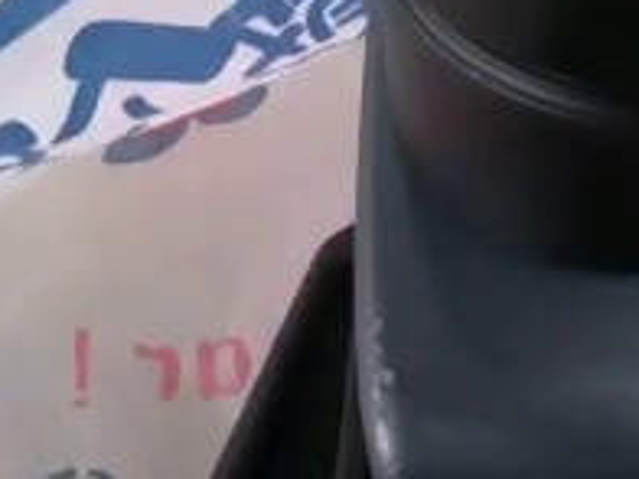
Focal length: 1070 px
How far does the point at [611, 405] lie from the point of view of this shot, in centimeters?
approximately 7.2 cm

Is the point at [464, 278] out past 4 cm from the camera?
yes

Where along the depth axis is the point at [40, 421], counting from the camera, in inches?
approximately 7.3 in

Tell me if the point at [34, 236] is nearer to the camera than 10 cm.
no

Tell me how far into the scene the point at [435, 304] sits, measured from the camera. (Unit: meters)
approximately 0.076 m

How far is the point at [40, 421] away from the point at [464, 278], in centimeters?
approximately 12.6 cm

